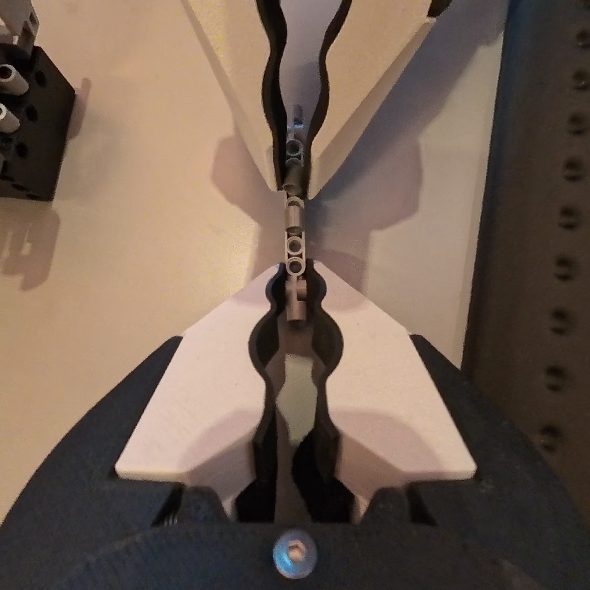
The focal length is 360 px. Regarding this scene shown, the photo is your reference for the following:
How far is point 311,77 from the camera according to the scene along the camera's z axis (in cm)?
17.8

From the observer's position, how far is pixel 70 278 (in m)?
0.155

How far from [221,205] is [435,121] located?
4.32 inches

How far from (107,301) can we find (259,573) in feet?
0.443

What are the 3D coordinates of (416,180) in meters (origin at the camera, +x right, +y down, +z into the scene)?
(0.056, -0.053, 0.169)

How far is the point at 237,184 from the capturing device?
166mm

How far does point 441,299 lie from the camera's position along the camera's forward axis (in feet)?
0.517

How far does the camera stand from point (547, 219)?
14.6 cm

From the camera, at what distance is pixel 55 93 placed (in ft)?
0.520

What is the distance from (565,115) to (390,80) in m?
0.107

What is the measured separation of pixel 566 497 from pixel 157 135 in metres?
0.189

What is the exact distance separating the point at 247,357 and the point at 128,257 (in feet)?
0.323

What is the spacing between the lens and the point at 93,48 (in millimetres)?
178

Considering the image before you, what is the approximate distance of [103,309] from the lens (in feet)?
0.503

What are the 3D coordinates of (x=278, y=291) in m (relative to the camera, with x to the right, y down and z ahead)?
(-0.005, -0.001, 0.121)

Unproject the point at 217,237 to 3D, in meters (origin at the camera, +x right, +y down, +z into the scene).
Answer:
(-0.034, -0.025, 0.161)

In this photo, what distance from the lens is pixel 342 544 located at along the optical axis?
4.9cm
